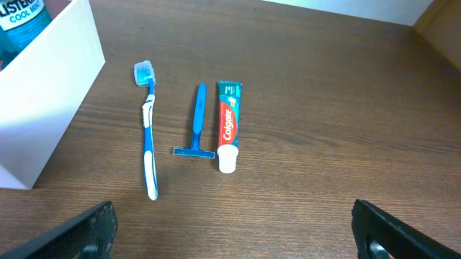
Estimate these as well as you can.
**If I'm looking into the lens and want the blue mouthwash bottle seen at x=24, y=15 moved next to the blue razor seen at x=194, y=151, do I move it to my right or left?**
left

**Left or right: which direction should I push the blue mouthwash bottle seen at x=24, y=15 to widen its gap from the photo's centre line?**
left

**Measuring distance in pixels from the image's bottom edge, which of the blue razor seen at x=194, y=151 or the toothbrush seen at x=145, y=75 is farther?**
the toothbrush

